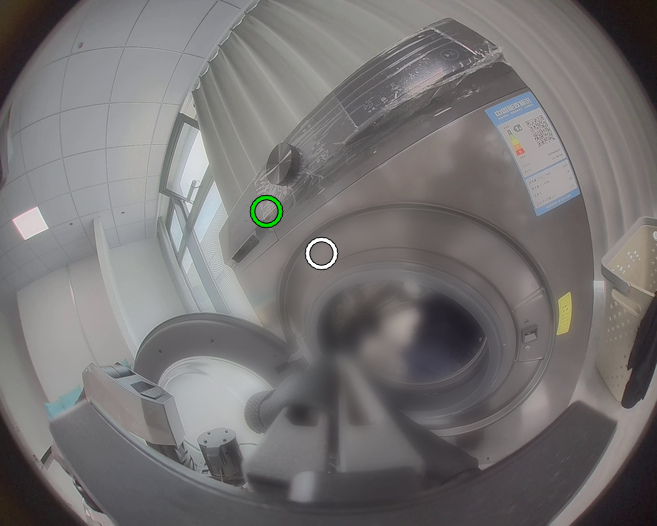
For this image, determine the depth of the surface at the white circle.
25.6 centimetres

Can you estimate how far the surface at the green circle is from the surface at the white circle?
10.8 centimetres

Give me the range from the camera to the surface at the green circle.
26.1 centimetres

